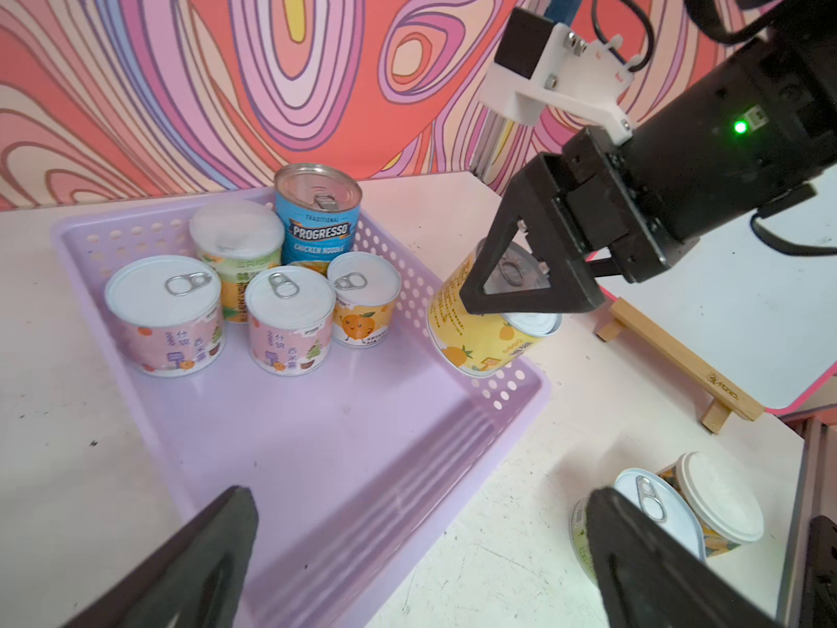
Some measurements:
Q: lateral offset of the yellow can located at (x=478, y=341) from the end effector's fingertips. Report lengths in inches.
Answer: 1.6 in right
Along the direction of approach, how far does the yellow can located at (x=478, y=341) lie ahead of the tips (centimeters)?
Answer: approx. 14.5 cm
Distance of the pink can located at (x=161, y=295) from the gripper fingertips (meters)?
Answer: approx. 0.272 m
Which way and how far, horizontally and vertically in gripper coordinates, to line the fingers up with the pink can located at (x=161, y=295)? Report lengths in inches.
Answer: 7.8 in left, 1.0 in down
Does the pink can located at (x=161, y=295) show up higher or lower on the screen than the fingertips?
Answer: higher
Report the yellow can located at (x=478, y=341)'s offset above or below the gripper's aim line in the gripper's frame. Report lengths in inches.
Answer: 1.6 in down
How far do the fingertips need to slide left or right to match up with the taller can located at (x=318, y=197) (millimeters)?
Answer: 97 mm left
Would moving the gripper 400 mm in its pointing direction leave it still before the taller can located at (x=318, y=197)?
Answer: nope
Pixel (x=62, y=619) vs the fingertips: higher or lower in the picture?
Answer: lower
